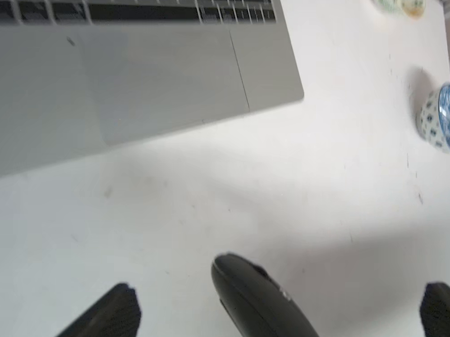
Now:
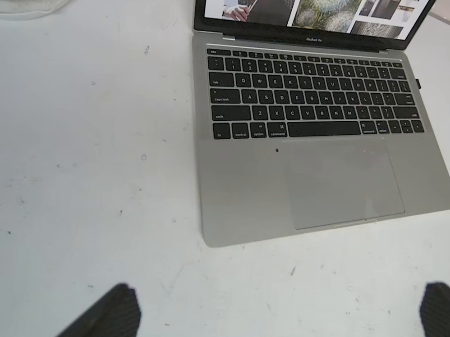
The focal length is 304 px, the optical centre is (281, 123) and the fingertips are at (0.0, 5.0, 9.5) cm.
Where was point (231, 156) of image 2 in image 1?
out of view
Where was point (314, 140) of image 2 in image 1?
[133, 29]
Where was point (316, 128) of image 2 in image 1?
[136, 12]
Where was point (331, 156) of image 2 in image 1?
[159, 50]
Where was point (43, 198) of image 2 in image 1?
out of view
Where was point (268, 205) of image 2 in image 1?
[61, 117]
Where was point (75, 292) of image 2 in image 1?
out of view
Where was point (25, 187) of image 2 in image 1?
out of view
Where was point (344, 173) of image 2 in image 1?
[177, 71]
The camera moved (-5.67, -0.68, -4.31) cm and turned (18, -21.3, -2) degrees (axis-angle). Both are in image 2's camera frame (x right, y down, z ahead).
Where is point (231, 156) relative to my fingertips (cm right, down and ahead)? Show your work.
Match in image 1: out of view, so can't triangulate
Depth by eye ≈ 30.3 cm
Right of the camera ≈ -5.0 cm
Down from the camera ≈ 3.1 cm
Offset = (right, down, depth) - fingertips = (-5.0, 3.1, 30.3) - (0.0, 5.0, 9.5) = (-5.0, -1.9, 20.8) cm
Between the fingers? no
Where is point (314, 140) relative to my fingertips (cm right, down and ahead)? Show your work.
Match in image 1: (133, 29)
Lens distortion: small
Without the rotation = (133, 29) rotated by (-18, 21.3, 2) degrees = (262, 130)
Parallax in x = 262 - 314 = -52 px
Pixels from centre = 262 - 281 = -19 px
Depth = (focal length · move right - pixels from centre · move ahead) / parallax = (304 · (-5.67) - (-19) · (-4.31)) / (-52) = (-1723.68 - 81.89) / (-52) = -1805.57 / (-52) = 34.7 cm
Right of the camera = (x - centre x) · depth / focal length = (314 - 281) · 34.7 / 304 = 3.8 cm
Down from the camera = (y - centre y) · depth / focal length = (140 - 123) · 34.7 / 304 = 1.9 cm
Offset = (right, down, depth) - fingertips = (3.8, 1.9, 34.7) - (0.0, 5.0, 9.5) = (3.8, -3.1, 25.2) cm
Between the fingers? no
